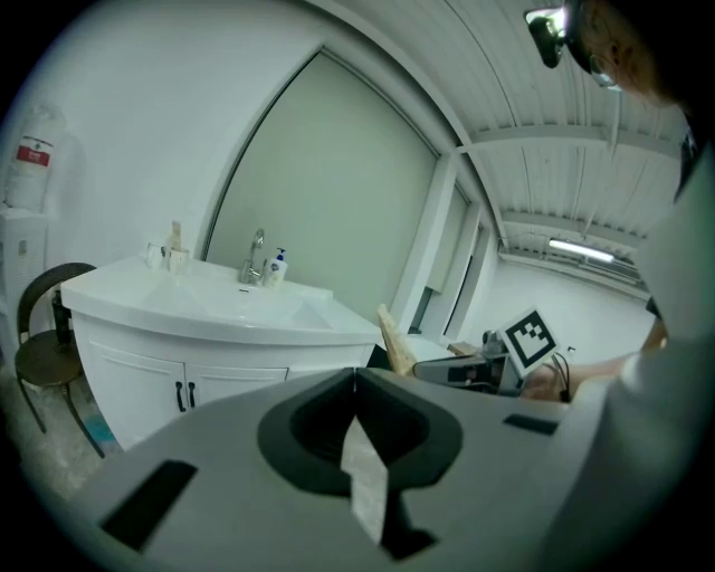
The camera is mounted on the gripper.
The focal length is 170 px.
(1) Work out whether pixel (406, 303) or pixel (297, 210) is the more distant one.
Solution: Pixel (406, 303)
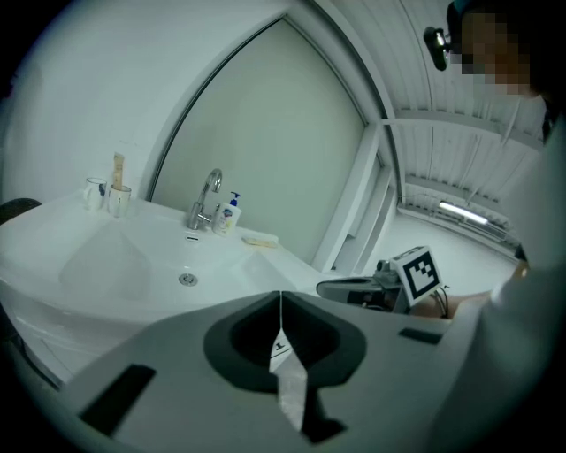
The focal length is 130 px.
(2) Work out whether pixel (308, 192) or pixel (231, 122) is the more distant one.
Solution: Pixel (308, 192)
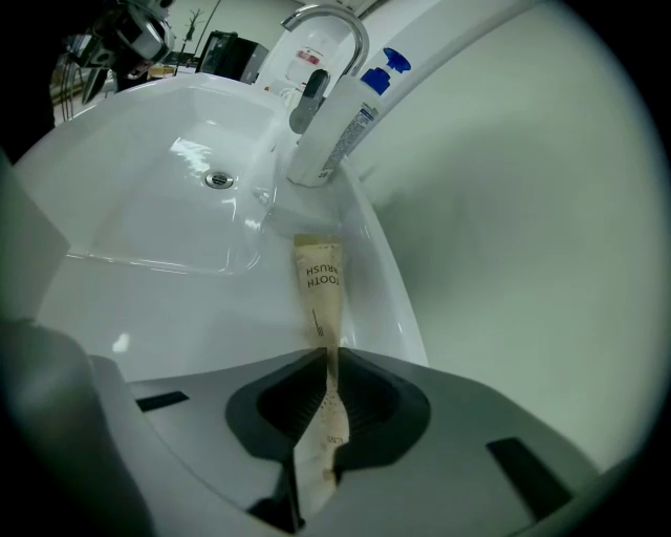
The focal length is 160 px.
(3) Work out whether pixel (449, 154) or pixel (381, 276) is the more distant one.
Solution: Pixel (449, 154)
